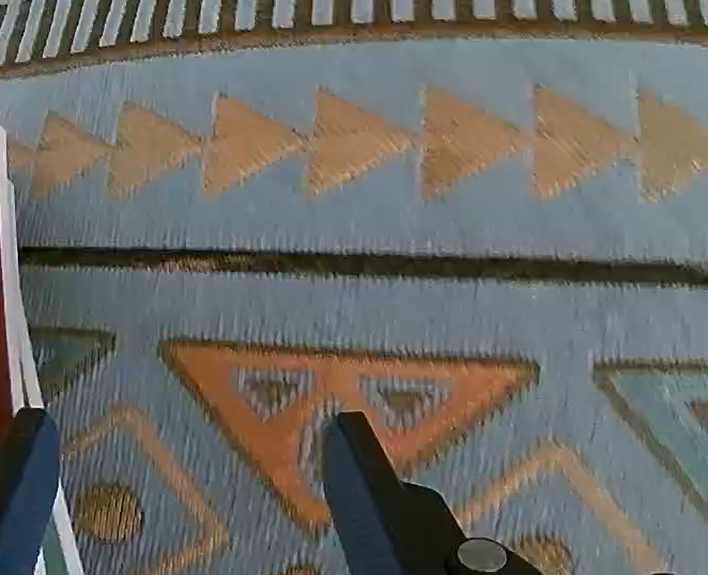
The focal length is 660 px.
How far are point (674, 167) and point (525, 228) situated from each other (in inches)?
1.59

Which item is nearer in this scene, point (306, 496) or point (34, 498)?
point (34, 498)

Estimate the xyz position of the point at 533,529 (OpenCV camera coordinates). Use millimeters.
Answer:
(40, 51, 132)

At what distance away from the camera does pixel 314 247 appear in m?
0.151

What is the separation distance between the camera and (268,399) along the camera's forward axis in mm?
146

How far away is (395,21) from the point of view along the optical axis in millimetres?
158

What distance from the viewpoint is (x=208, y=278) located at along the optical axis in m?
0.154

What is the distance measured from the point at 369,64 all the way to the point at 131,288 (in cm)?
8.1

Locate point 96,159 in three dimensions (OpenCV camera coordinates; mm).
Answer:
(-68, -35, 166)

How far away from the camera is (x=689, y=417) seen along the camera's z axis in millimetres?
130

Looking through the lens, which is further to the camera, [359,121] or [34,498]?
[359,121]

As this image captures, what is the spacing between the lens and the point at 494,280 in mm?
143

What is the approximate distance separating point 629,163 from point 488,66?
0.041 metres

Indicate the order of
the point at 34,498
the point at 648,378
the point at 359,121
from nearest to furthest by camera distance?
1. the point at 34,498
2. the point at 648,378
3. the point at 359,121

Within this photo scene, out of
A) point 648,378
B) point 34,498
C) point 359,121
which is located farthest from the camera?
point 359,121

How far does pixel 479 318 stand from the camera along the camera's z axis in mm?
142

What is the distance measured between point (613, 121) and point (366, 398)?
0.085 m

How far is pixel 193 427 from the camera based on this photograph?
0.484ft

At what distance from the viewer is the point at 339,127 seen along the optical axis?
6.13 inches

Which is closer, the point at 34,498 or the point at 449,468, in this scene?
the point at 34,498

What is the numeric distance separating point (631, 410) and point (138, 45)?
158mm

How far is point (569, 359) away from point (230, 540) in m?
0.084

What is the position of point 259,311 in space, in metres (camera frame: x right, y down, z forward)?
(-0.022, 0.005, 0.151)
